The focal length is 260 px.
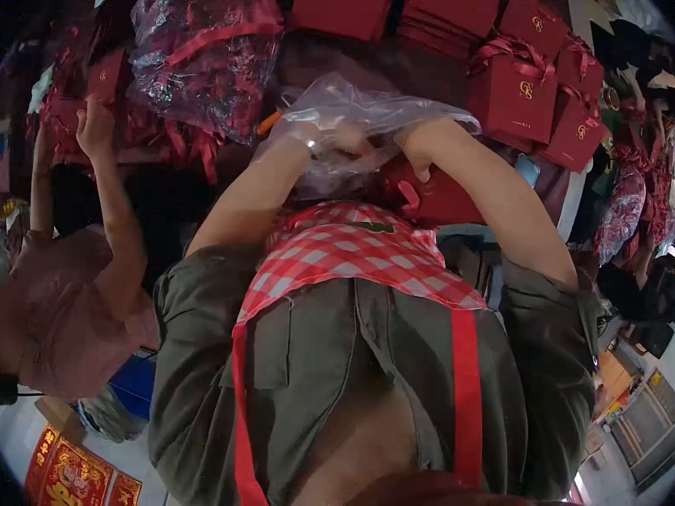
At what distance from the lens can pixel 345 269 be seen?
168 mm

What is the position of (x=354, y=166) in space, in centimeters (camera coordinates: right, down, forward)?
(2.2, -12.1, 34.7)

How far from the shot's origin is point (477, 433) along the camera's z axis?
0.377 feet

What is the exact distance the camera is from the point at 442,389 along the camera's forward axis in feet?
0.454

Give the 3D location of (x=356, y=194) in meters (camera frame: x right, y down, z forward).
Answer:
(0.033, -0.100, 0.432)

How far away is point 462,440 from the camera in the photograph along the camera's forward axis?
115 mm

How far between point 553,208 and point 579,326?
1.645 ft

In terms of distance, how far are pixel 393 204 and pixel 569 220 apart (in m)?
0.542

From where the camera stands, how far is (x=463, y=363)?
0.146 m

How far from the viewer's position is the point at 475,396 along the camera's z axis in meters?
0.131

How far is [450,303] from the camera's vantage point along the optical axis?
0.168 meters

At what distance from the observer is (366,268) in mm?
173

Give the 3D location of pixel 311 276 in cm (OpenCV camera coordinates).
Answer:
(-1.7, 1.5, 16.6)

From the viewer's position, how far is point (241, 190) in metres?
0.264

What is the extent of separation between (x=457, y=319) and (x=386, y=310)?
52 millimetres

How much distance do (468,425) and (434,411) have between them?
2.6cm
